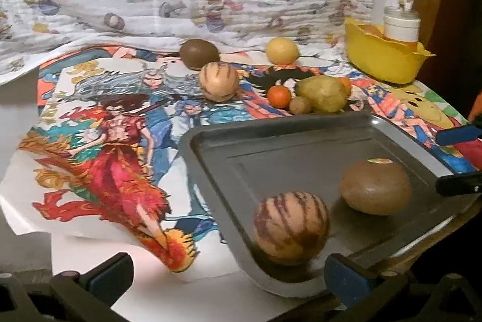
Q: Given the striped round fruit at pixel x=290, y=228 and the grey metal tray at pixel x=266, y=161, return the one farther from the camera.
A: the grey metal tray
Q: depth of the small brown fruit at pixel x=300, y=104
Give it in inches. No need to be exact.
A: 15 in
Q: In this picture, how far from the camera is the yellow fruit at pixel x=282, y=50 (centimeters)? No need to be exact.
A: 51 cm
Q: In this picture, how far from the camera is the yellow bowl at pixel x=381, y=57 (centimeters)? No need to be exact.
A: 52 cm
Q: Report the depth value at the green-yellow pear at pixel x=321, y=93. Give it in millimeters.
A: 368 mm
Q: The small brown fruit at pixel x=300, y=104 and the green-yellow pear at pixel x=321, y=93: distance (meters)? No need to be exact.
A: 0.03 m
